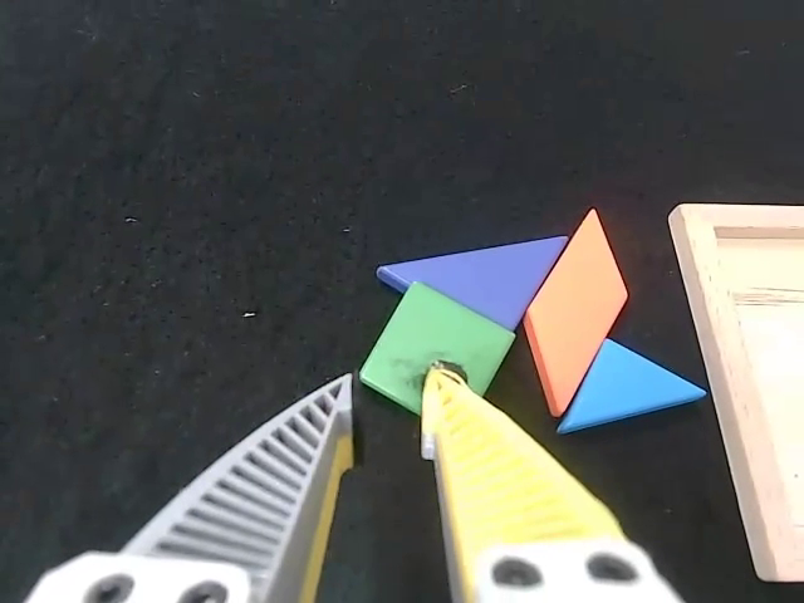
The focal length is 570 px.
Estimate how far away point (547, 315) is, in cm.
17.5
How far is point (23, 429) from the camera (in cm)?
16.2
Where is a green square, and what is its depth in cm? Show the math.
Location: (440, 357)
Opposite edges: (407, 408), (465, 307)
Size in pixels = √((465 − 407)² + (408 − 307)²) = 116 px
True size ≈ 3.4 cm
Distance from the camera = focal length × true size / size in pixels = 570 × 3.4 / 116 = 16.7 cm
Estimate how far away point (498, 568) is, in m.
0.075
